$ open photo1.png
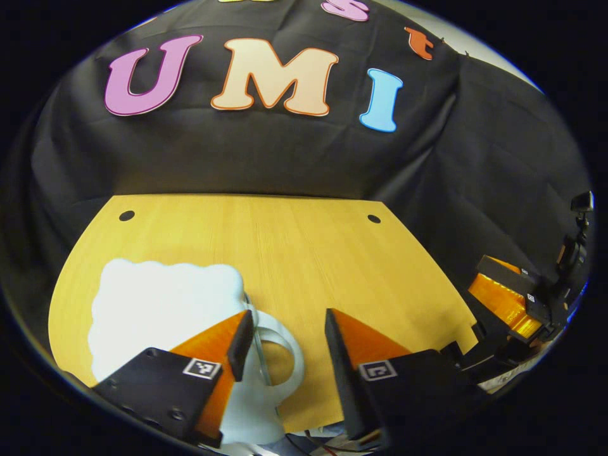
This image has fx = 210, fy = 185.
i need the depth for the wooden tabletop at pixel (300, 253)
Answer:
about 50.1 centimetres
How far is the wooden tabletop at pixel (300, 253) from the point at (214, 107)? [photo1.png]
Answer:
about 50.6 centimetres
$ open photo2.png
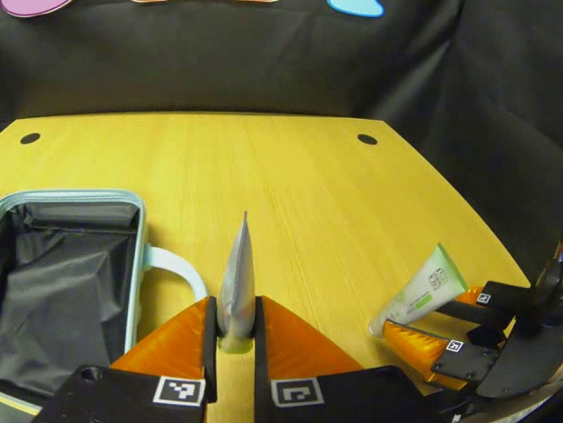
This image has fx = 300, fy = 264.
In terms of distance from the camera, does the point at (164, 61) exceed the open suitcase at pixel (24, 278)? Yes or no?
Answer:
yes
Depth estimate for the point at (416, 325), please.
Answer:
about 32.8 centimetres
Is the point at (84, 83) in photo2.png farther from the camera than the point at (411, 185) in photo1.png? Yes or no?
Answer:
no
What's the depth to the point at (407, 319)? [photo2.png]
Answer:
about 24.1 centimetres
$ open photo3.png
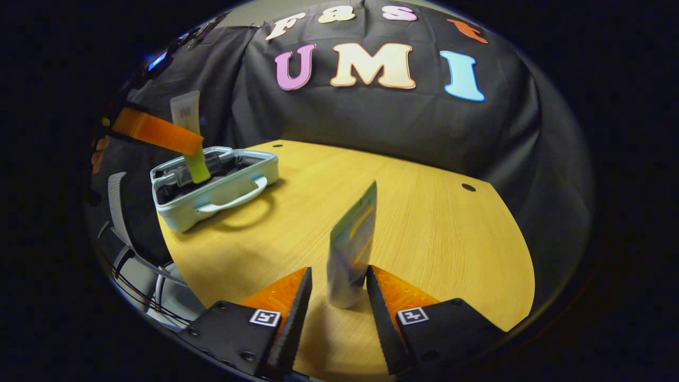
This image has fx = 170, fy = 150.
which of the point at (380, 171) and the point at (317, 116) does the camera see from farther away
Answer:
the point at (317, 116)
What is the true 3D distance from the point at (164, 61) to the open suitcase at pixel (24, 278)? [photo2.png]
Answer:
about 58.1 centimetres
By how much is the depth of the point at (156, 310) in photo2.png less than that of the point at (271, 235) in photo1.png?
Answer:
24.8 centimetres
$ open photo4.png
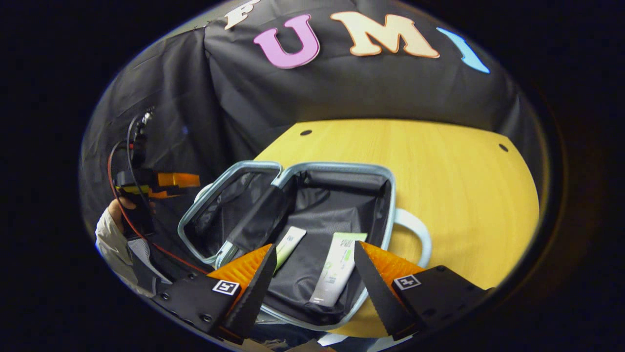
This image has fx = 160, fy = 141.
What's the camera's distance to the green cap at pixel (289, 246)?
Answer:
about 26.6 centimetres
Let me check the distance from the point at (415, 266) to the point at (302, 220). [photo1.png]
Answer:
about 39.4 centimetres
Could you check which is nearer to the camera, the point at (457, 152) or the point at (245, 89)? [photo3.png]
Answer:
the point at (457, 152)
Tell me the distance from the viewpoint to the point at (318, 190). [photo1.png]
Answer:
about 73.1 centimetres
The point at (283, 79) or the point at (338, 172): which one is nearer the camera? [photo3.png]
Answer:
the point at (338, 172)
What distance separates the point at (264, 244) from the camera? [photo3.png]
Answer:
about 24.0 centimetres
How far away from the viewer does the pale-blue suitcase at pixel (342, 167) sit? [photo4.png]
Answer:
about 28.2 centimetres
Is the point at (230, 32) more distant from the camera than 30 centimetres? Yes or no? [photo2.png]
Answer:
yes
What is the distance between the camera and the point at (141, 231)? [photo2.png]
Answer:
about 28.0 centimetres
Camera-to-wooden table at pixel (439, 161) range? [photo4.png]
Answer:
about 30.5 centimetres
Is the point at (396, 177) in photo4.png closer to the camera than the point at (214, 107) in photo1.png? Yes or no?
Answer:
yes
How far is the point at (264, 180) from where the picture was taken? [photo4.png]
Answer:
about 37.1 centimetres
